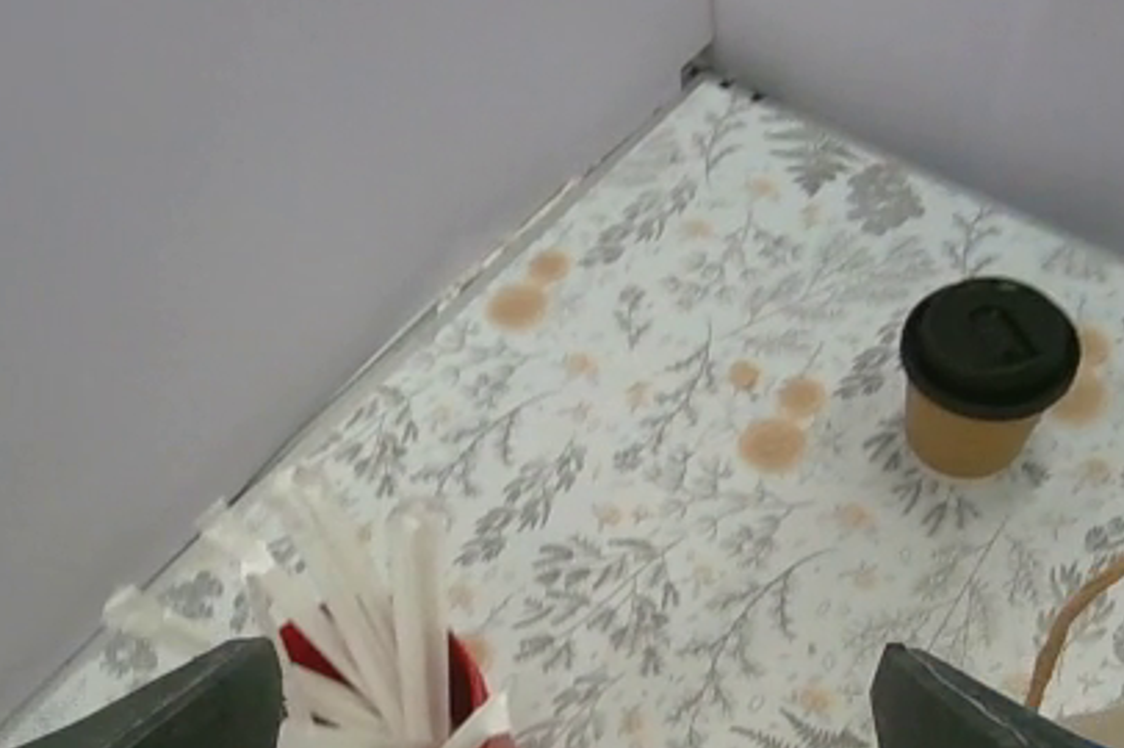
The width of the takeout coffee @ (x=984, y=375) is 82 mm.
